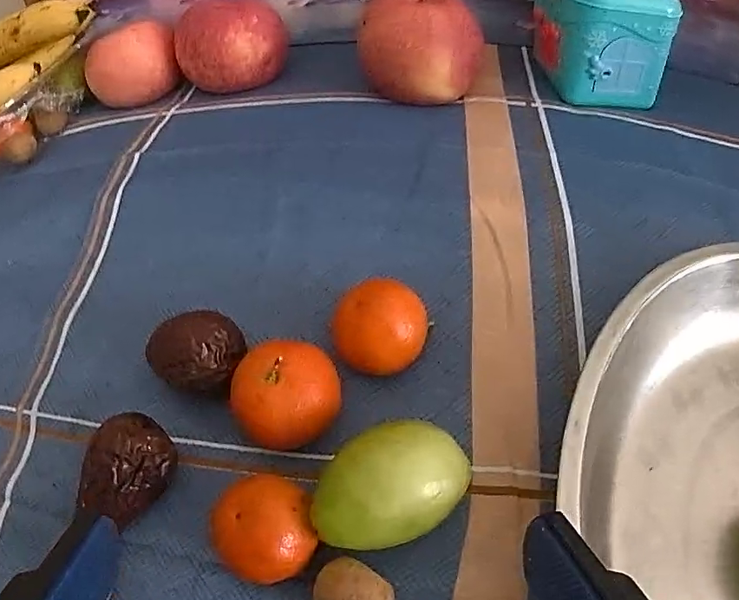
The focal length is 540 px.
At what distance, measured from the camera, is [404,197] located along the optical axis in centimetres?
24.8

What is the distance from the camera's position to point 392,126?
0.937 ft

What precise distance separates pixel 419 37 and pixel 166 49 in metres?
0.176

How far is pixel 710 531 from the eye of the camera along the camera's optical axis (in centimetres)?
15.3

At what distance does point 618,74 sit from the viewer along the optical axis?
0.276 meters

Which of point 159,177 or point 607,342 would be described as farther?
point 159,177

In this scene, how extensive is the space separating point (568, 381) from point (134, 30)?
1.114 ft

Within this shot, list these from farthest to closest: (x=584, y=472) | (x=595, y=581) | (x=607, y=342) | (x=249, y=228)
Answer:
(x=249, y=228) → (x=607, y=342) → (x=584, y=472) → (x=595, y=581)

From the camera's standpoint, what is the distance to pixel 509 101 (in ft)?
0.970

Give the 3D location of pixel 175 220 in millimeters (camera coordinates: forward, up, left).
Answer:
(259, 43, 98)

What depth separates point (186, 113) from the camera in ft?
1.047

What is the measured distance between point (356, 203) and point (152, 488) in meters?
0.156

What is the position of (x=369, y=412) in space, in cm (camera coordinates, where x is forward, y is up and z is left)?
(19.2, -4.1, 0.0)

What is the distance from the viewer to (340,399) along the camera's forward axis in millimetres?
196

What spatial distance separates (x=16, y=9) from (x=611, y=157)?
490 mm

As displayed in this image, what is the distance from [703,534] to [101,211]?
32.9 centimetres

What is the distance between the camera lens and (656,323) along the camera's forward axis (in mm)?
181

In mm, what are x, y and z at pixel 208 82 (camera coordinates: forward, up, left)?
(318, 145, 101)

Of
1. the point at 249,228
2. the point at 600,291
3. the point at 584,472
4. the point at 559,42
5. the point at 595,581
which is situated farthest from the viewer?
the point at 559,42

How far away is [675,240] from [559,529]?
183 mm

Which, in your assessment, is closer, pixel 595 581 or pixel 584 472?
pixel 595 581

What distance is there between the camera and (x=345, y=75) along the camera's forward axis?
0.328 m

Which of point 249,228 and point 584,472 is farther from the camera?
point 249,228
